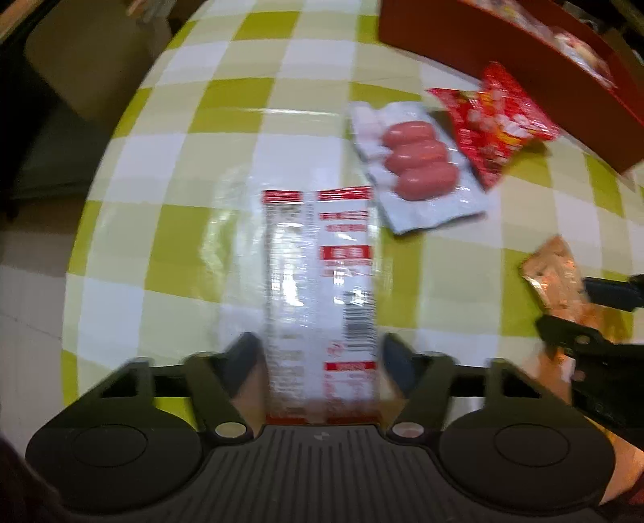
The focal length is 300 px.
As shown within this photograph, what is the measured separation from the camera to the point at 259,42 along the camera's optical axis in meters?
0.198

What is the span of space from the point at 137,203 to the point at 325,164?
12.5cm

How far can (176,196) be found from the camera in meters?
0.168

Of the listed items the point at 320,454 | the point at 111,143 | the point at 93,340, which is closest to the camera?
the point at 320,454

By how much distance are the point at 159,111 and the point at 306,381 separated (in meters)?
0.217

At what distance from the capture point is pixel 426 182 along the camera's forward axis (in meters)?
0.160

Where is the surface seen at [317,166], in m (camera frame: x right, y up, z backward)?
(-0.002, 0.062, -0.172)

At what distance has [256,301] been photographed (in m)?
0.156

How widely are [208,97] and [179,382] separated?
0.197 meters

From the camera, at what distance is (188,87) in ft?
0.615

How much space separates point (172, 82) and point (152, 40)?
0.170m

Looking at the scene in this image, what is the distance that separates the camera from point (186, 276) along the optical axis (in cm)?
15.8

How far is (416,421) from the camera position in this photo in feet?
0.205

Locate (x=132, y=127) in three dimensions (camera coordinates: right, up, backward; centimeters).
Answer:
(-14.6, 11.2, -18.1)

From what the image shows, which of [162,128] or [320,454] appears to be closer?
[320,454]

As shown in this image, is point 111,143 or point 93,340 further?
point 111,143

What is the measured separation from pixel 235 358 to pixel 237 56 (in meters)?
0.229

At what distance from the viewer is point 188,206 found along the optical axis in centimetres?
16.7

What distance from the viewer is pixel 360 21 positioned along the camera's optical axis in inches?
8.09

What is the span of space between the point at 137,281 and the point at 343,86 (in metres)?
0.190

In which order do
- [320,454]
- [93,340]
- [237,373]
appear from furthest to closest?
[93,340] > [237,373] > [320,454]

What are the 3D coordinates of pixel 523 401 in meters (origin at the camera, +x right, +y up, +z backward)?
(0.054, -0.034, -0.060)

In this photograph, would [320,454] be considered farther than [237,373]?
No
